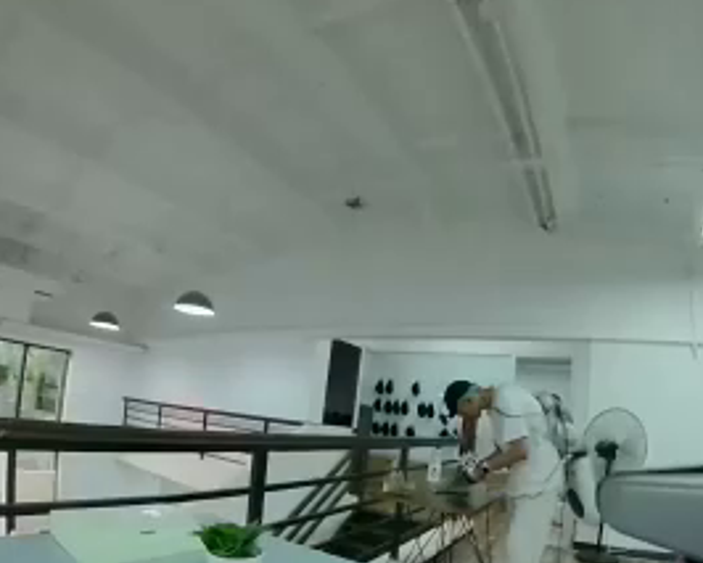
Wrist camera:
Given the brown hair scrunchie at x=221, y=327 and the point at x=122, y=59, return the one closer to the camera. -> No brown hair scrunchie in this image
How distant is the point at x=80, y=300 from the plant at x=231, y=548? -> Approximately 7.22 m
